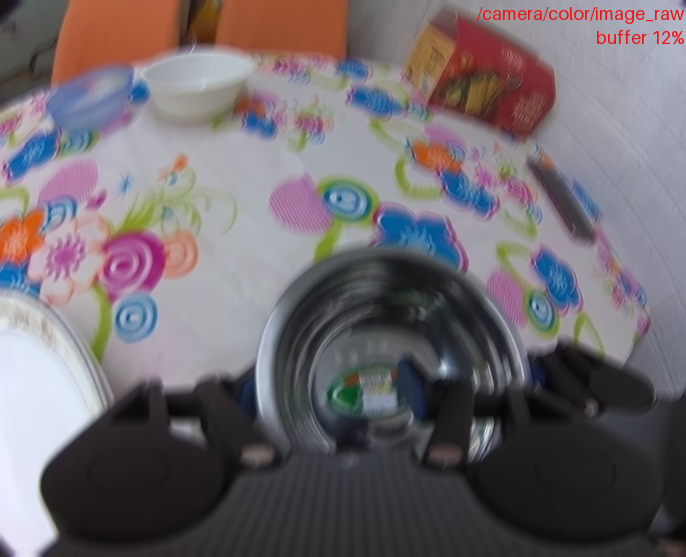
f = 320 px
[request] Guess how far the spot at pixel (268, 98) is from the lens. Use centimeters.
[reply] 30.4
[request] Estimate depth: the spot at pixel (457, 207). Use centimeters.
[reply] 29.5
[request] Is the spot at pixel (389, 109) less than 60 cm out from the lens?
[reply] yep
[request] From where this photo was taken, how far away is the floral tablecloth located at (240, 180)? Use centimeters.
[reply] 22.7
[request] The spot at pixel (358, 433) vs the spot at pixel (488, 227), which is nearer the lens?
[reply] spot at pixel (358, 433)
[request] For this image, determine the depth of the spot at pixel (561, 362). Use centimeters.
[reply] 16.4
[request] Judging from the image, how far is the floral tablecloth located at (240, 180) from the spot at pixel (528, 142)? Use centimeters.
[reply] 52.1
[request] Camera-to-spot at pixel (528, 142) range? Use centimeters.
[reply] 48.8
